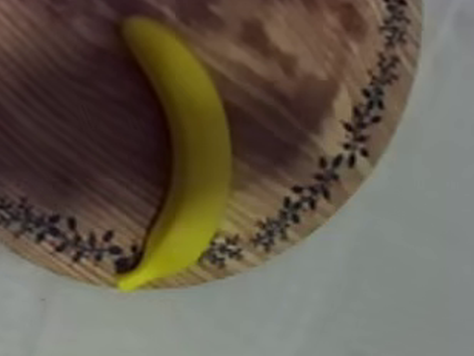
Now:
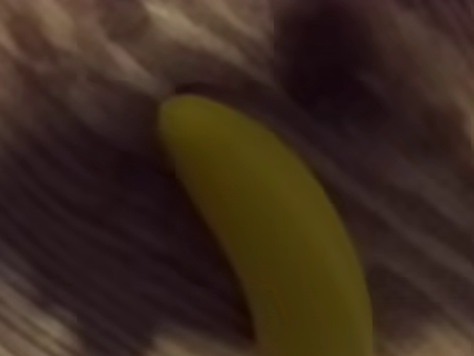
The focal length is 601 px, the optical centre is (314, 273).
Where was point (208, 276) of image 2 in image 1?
[141, 110]
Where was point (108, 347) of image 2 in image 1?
[88, 155]
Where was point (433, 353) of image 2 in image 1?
[264, 152]
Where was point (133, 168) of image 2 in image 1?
[104, 56]
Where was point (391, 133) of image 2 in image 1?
[227, 33]
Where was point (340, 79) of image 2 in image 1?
[201, 9]
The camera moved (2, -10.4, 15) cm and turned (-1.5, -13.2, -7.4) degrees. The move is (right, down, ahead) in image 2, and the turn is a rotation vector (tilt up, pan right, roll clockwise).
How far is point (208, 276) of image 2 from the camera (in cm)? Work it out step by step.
In image 1: (141, 110)
Lens distortion: too large to triangulate
Depth ≈ 16.5 cm
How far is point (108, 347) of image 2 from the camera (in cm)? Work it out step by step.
In image 1: (88, 155)
Lens distortion: too large to triangulate
Depth ≈ 16.8 cm
